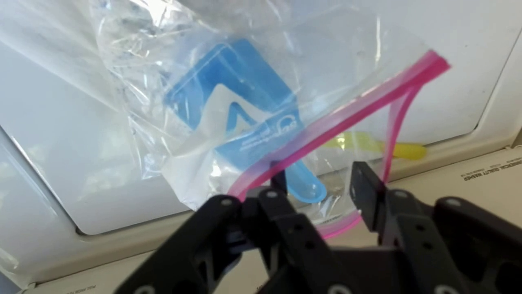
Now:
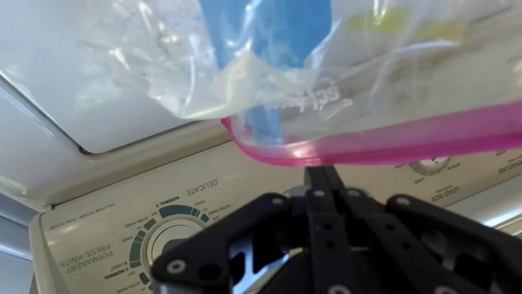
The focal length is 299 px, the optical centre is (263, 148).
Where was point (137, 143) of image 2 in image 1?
[128, 229]
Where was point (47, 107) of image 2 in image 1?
[59, 191]
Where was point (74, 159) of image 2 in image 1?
[69, 239]
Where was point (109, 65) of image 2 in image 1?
[117, 161]
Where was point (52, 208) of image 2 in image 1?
[35, 286]
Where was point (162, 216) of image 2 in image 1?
out of view
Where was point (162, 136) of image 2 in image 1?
[152, 224]
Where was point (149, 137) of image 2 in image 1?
[140, 224]
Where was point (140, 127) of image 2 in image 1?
[133, 213]
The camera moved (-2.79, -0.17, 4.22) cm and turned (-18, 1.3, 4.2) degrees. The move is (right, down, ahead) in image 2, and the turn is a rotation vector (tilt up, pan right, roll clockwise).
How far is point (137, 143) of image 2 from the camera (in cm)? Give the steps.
Same point in image 1: (128, 229)
Lens distortion: small
Without the rotation = (128, 229) rotated by (18, -1.3, -4.2) degrees = (128, 143)
Shift in x = 128 - 137 = -9 px, too small to triangulate
Depth by eye ≈ 30.1 cm
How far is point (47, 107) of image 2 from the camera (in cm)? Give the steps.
Same point in image 1: (59, 191)
Lens distortion: small
Without the rotation = (59, 191) rotated by (18, -1.3, -4.2) degrees = (50, 112)
Shift in y = 112 - 107 = 5 px, too small to triangulate
Depth by eye ≈ 23.3 cm
